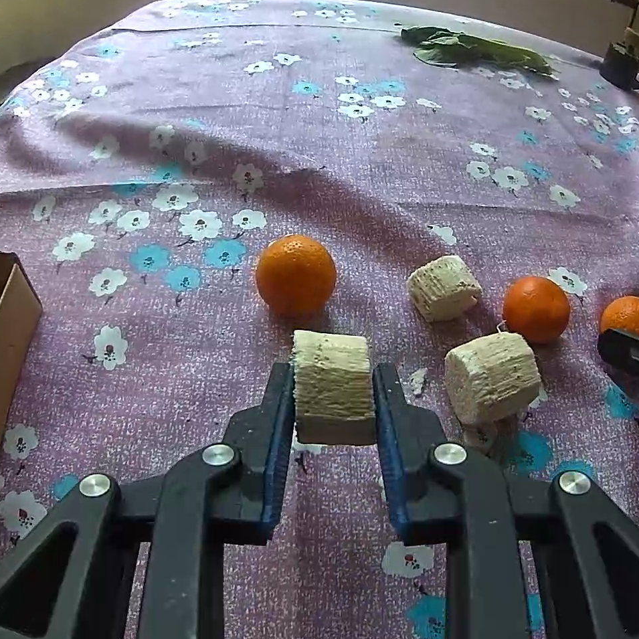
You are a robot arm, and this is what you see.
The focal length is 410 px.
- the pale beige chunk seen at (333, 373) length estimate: 3.1 centimeters
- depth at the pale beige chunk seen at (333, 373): 10.6 centimeters
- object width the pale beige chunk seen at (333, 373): 2.0 centimeters
